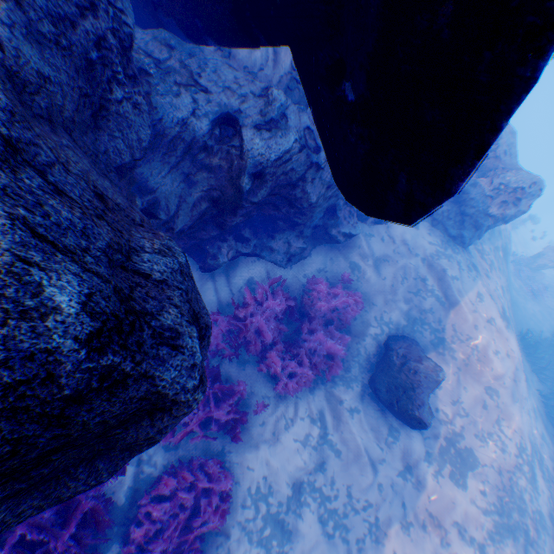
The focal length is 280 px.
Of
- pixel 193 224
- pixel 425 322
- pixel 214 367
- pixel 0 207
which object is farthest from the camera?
pixel 425 322

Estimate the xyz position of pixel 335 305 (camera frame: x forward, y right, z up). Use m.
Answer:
(7.68, 1.62, -0.78)

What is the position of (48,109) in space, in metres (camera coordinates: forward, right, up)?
(2.18, -1.79, 1.32)

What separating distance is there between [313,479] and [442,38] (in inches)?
296

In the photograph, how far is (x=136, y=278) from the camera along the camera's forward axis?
1998mm

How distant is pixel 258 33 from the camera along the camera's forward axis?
2670 millimetres

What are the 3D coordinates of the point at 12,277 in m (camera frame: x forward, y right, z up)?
(1.28, -1.23, 0.00)

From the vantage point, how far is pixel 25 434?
1.30 meters

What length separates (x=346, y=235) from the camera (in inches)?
301

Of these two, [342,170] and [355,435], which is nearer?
[342,170]

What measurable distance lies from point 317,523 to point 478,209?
414 inches

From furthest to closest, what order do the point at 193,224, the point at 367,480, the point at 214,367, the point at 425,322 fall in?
the point at 425,322 > the point at 367,480 > the point at 214,367 > the point at 193,224

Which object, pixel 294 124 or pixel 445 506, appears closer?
pixel 294 124

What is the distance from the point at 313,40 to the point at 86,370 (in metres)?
2.79

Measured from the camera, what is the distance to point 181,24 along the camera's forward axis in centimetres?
379

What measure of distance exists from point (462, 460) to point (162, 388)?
907 centimetres

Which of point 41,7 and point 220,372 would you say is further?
point 220,372

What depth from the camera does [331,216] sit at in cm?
748

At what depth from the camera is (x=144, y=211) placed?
164 inches

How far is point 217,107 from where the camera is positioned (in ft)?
13.7

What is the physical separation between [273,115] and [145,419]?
4.41 m

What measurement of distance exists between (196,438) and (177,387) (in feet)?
13.4

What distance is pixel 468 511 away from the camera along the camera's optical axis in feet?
22.7
